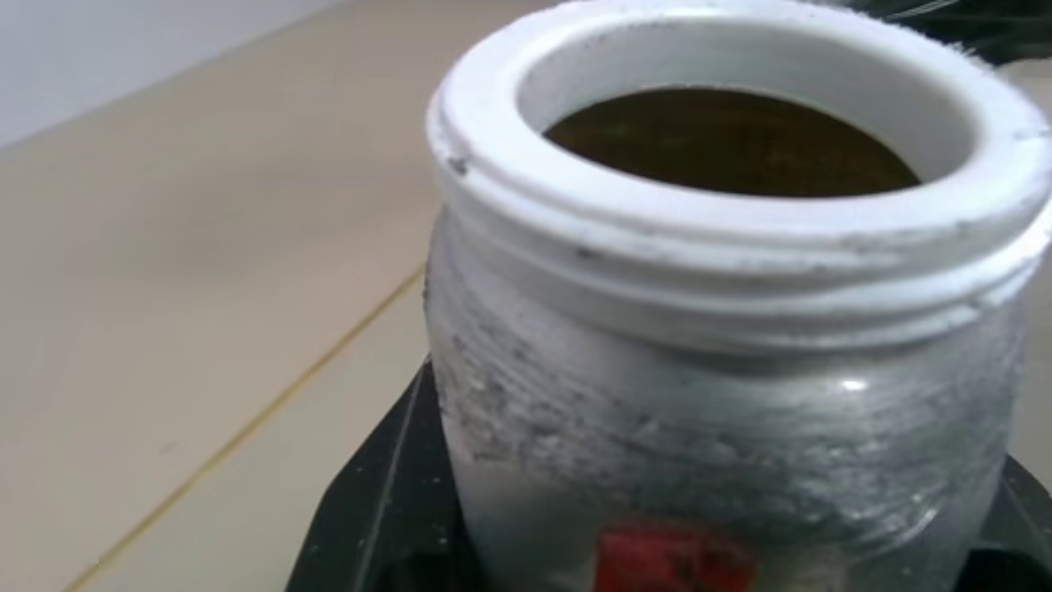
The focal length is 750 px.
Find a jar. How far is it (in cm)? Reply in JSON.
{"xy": [783, 405], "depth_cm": 5.2}
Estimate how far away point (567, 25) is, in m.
0.06
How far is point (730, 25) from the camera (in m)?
0.06
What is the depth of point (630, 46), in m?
0.06
